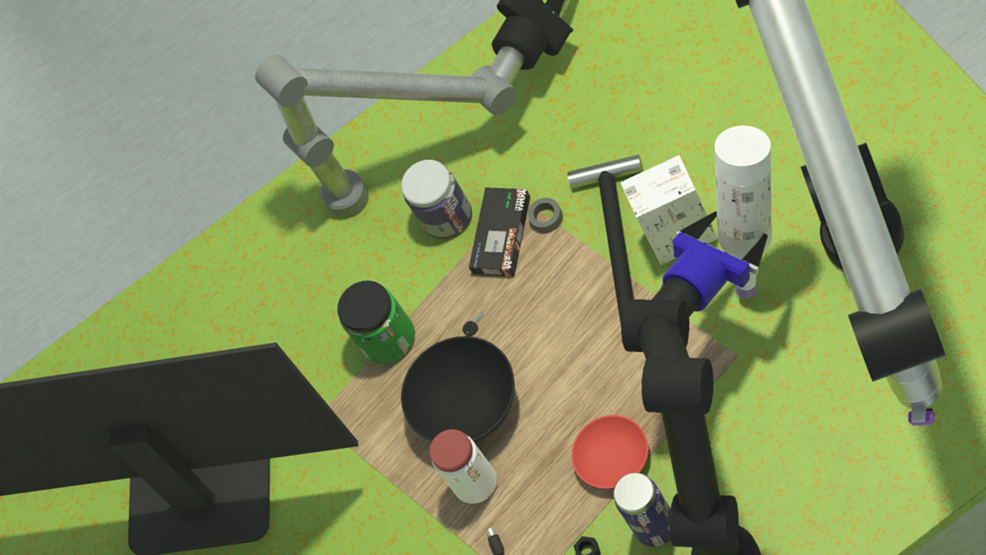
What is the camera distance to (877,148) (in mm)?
4215

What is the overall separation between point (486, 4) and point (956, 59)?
938 millimetres

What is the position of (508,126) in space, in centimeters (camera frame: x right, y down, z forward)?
(2.3, -23.1, 440.7)

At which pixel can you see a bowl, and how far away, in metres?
(458, 389), 4.229 metres

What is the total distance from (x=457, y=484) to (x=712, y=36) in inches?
32.26

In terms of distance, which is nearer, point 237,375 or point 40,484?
point 237,375

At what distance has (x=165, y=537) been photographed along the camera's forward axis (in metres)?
4.25

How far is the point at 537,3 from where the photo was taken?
4341mm

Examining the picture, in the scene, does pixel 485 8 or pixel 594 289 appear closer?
pixel 594 289

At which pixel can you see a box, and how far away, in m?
[665, 206], 4.096 m

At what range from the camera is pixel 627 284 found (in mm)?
4205

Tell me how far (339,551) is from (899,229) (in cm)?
92.9

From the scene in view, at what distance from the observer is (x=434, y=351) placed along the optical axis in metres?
4.21

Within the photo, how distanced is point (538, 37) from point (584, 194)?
24.5 cm

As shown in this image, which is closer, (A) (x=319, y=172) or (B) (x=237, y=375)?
(B) (x=237, y=375)

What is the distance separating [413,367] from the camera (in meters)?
4.20

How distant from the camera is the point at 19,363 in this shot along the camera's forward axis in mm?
5569

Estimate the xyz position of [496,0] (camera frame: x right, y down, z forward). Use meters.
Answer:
(0.008, -0.541, 5.627)

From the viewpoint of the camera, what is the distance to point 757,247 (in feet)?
13.12
